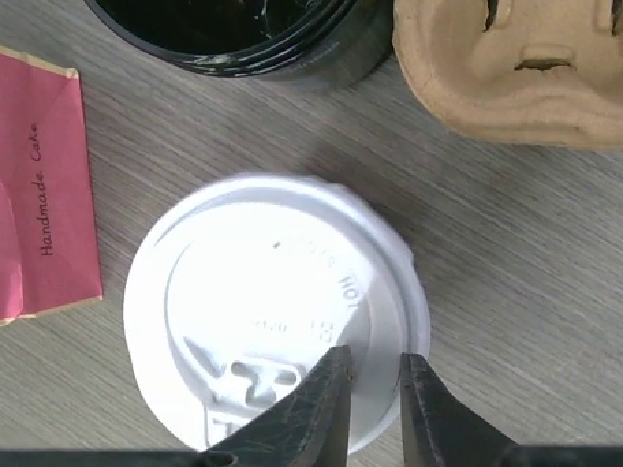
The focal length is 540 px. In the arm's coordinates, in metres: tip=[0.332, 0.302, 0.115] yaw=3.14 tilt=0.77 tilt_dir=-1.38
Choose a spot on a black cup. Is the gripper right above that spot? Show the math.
Black cup: pixel (306, 30)
Going straight down, the gripper lands at: (374, 365)
Error right in the image: about -0.015 m
Error up in the image: about 0.087 m
Image right, in the arm's axes = (cos(yaw), sin(yaw)) = (cos(3.14), sin(3.14)) = (-1.000, 0.002)
Image up, in the arm's axes = (-sin(yaw), cos(yaw)) = (-0.002, -1.000)
Move = error right * image right + error up * image up = -0.015 * (-1.000, 0.002) + 0.087 * (-0.002, -1.000) = (0.015, -0.087) m
New position = tip + move = (0.332, 0.302) + (0.015, -0.087) = (0.347, 0.215) m
Length of the move = sqrt(0.015^2 + (-0.087)^2) = 0.088 m
Lined up (within 0.02 m)? 0.088 >= 0.02, so no
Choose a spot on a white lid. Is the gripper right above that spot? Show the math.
White lid: pixel (264, 272)
Going straight down, the gripper lands at: (374, 365)
Error right in the image: about -0.031 m
Error up in the image: about 0.026 m
Image right, in the arm's axes = (cos(yaw), sin(yaw)) = (cos(3.14), sin(3.14)) = (-1.000, 0.002)
Image up, in the arm's axes = (-sin(yaw), cos(yaw)) = (-0.002, -1.000)
Move = error right * image right + error up * image up = -0.031 * (-1.000, 0.002) + 0.026 * (-0.002, -1.000) = (0.031, -0.026) m
New position = tip + move = (0.332, 0.302) + (0.031, -0.026) = (0.363, 0.276) m
Length of the move = sqrt(0.031^2 + (-0.026)^2) = 0.040 m
Lined up (within 0.02 m)? 0.040 >= 0.02, so no
